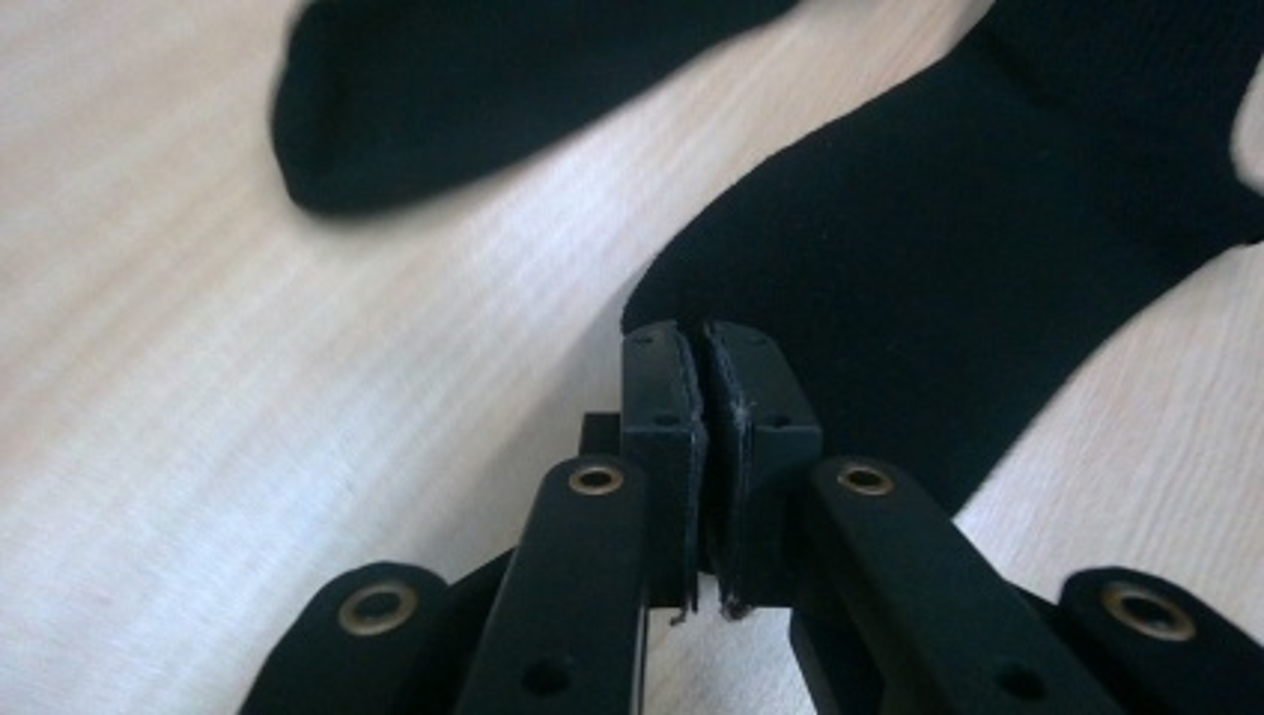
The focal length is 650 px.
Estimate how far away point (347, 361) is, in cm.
13.1
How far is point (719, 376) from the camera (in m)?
0.09
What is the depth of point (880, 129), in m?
0.16
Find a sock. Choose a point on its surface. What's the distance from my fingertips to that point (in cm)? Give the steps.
Where the fingertips would meet: at (687, 401), depth ≈ 11.4 cm
Sock: at (940, 245), depth ≈ 14.9 cm
Forward = object depth − fingertip depth = 14.9 − 11.4 = 3.5 cm
Right of the fingertips ≈ 6.2 cm
Down from the fingertips ≈ -3.3 cm
Distance = √(forward² + right² + down²) = √(3.5² + 6.2² + (-3.3)²) = 7.8 cm
